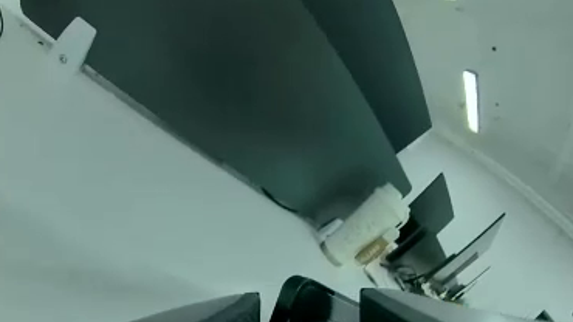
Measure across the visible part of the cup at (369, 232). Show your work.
Physical span ≈ 10.7 cm
Edges: (353, 213), (386, 253)
Span in pixels = sqrt((386 - 353)^2 + (253 - 213)^2) = 52 px
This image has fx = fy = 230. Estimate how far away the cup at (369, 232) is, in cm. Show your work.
Distance = focal length * physical span / span in pixels = 230 * 10.7 / 52 = 47.3 cm
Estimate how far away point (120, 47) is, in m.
0.214
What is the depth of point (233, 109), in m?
0.320
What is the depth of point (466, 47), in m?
2.765
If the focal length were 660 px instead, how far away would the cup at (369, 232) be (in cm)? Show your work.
Distance = focal length * physical span / span in pixels = 660 * 10.7 / 52 = 135.8 cm
